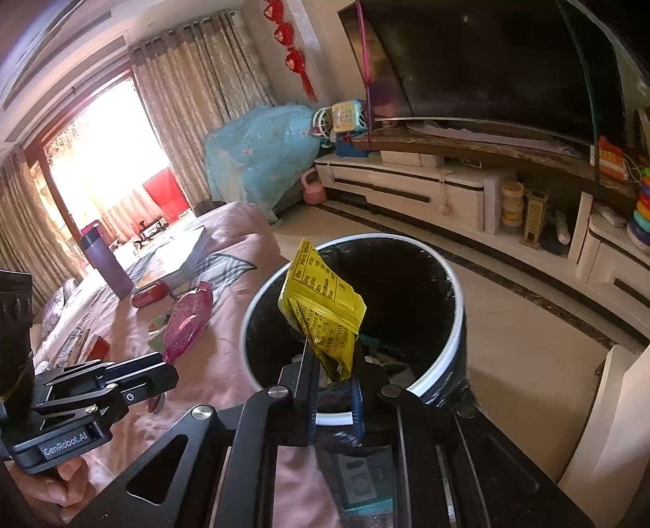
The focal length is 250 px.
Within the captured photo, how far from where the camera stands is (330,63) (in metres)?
1.244

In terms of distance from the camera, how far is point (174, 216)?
10.311 ft

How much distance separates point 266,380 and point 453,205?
938 mm

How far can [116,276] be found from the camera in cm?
45.8

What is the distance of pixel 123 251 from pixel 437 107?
2612 millimetres

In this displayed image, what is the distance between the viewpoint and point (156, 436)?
178 mm

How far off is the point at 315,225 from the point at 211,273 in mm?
1177

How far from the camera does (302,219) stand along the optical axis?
1.612m

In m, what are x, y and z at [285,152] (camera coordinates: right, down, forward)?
(-0.288, -0.831, 1.497)

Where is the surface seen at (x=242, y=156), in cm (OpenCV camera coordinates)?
(-61.9, -87.4, 156.7)

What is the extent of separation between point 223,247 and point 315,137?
1.361m

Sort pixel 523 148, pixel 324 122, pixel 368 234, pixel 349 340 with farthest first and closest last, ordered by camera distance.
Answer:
pixel 324 122, pixel 523 148, pixel 368 234, pixel 349 340

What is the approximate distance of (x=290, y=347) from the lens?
26.8cm

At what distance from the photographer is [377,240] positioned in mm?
274

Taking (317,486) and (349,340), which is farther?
(317,486)

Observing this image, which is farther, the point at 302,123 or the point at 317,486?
the point at 302,123

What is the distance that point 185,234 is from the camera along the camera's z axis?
1.773 ft

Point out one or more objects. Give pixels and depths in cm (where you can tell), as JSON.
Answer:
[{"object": "bin", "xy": [457, 325], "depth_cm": 15.9}, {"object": "purple bottle", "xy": [107, 260]}, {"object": "crumpled yellow packet", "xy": [321, 301], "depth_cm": 10.7}]
